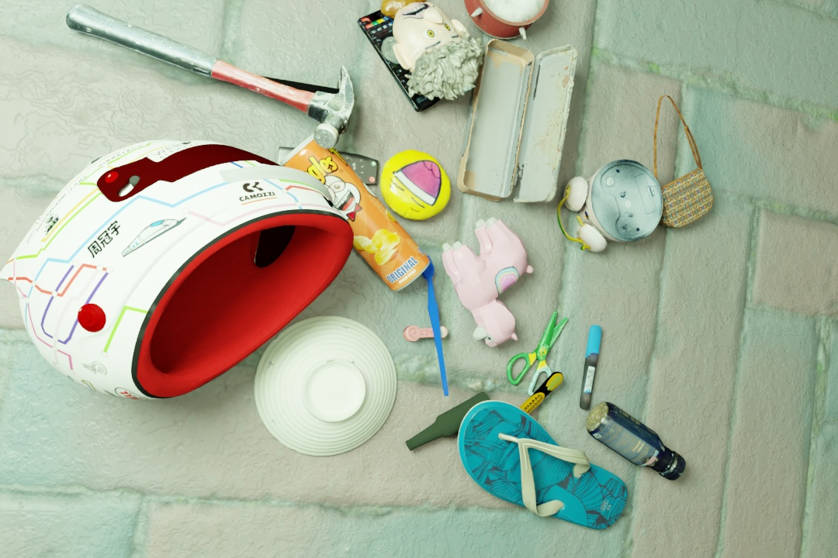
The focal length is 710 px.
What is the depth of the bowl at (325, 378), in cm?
87.0
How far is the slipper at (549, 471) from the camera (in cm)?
95.9
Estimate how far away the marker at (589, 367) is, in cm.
102.5
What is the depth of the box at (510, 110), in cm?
95.6
